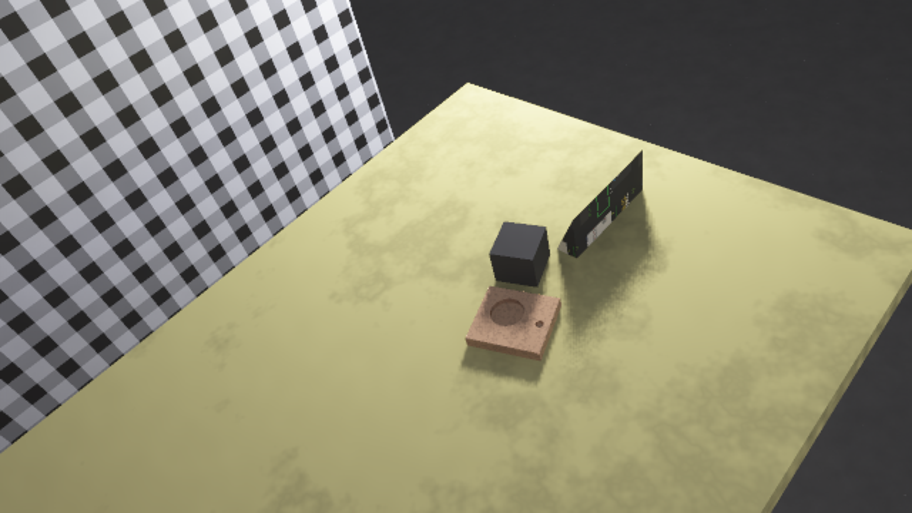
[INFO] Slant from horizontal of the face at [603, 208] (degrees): 90
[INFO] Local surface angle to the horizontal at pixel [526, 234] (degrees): 0
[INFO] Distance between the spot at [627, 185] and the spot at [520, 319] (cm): 17.3
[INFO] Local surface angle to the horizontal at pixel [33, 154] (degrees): 90
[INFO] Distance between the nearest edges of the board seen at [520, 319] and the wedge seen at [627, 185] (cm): 5.6
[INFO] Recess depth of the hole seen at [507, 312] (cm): 0.5
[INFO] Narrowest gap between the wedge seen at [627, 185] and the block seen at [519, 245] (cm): 0.9
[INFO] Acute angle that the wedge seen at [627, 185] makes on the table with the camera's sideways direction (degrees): 47
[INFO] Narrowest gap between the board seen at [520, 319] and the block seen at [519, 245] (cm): 1.4
